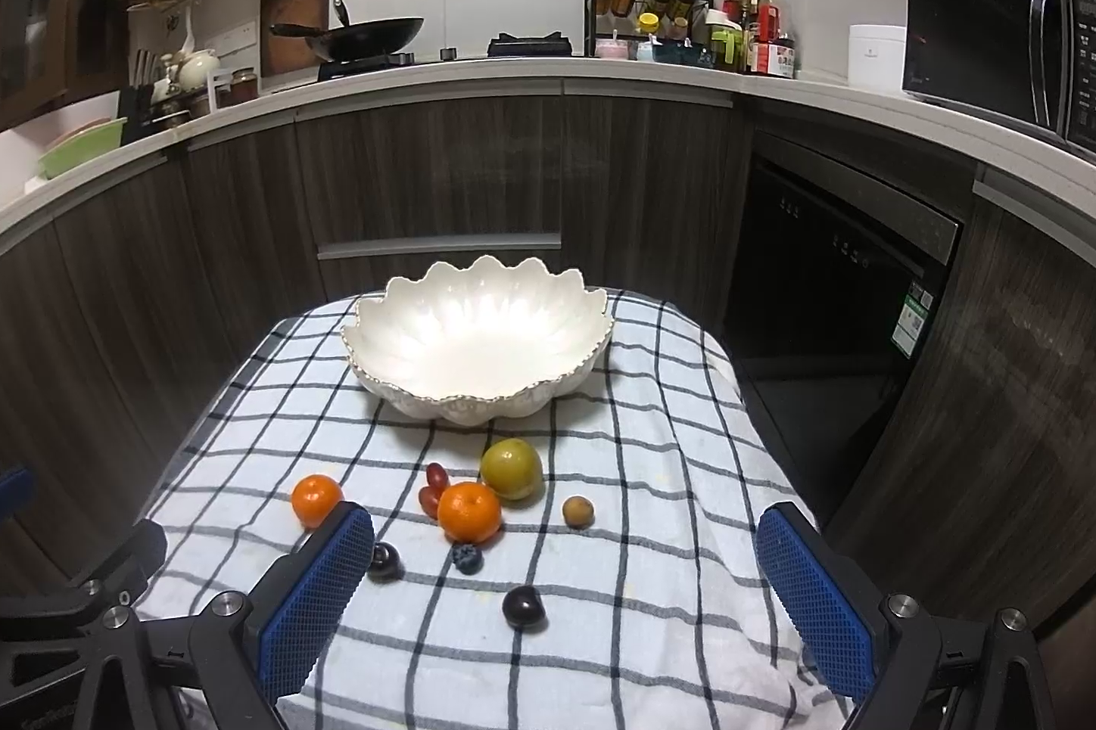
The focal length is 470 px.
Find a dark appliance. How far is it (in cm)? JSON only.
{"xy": [842, 262], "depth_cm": 57.5}
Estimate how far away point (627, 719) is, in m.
0.207
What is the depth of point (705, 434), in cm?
40.7
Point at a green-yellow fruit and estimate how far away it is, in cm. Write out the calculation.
Position in the image: (510, 467)
Endpoints: (490, 446), (535, 491)
Size in pixels = √((535 − 490)² + (491 − 446)²) = 64 px
Actual size ≈ 4.7 cm
Distance from the camera = focal length × actual size / size in pixels = 470 × 4.7 / 64 = 34.5 cm
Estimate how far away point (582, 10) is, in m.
1.105
